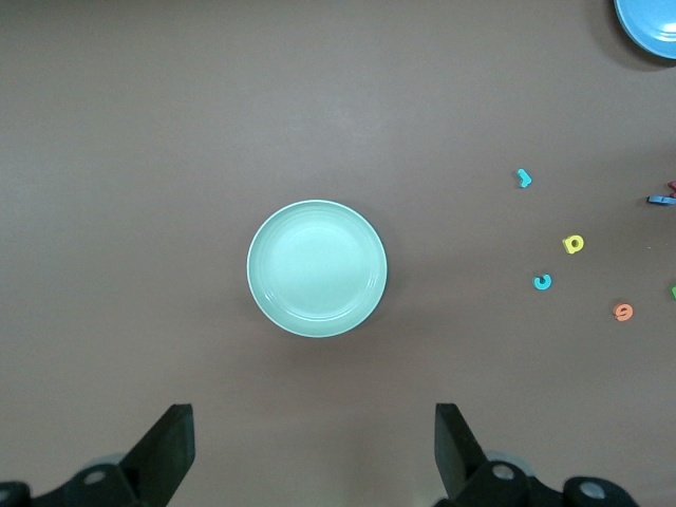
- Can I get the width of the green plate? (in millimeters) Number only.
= 199
